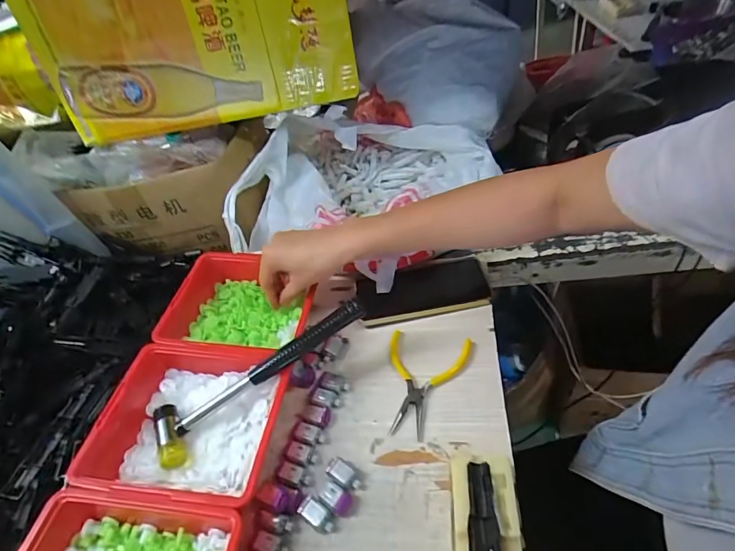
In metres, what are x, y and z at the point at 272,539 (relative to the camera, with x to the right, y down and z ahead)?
(-0.079, 0.222, 0.348)

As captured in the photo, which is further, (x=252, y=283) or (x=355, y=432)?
(x=252, y=283)

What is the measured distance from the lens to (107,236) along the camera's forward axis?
0.63 m

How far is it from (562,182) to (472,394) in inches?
8.61

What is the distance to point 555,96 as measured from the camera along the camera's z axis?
679 mm

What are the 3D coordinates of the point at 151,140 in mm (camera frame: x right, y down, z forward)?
(-310, -194, 594)

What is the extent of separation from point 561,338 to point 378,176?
55.4cm

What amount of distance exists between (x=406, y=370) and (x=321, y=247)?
0.16 m

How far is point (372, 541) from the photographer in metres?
0.34

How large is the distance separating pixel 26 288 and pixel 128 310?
0.13 metres

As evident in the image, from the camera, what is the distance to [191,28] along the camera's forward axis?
1.737 ft

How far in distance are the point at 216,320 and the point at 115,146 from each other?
31.2 centimetres

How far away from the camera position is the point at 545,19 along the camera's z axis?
1460 millimetres

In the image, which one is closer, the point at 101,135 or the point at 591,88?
the point at 101,135

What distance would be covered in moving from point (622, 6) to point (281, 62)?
1.07 meters

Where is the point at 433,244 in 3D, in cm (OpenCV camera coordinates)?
(6.8, -3.2, 42.4)

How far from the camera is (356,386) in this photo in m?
0.45

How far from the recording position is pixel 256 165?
623 mm

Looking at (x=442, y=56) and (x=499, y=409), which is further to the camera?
(x=442, y=56)

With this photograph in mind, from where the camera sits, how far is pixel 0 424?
0.43 meters

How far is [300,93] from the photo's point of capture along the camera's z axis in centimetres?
57.9

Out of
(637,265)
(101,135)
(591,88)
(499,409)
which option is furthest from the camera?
(591,88)

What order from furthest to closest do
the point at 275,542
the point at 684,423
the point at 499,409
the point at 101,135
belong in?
the point at 101,135 > the point at 499,409 > the point at 275,542 > the point at 684,423
